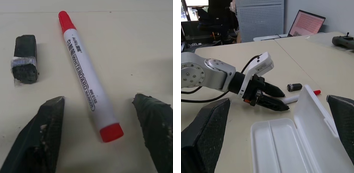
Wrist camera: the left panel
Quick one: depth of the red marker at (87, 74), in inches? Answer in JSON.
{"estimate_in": 4.4}
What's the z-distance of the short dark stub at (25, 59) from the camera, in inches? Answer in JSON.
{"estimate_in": 4.2}
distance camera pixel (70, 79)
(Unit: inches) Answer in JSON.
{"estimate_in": 4.8}
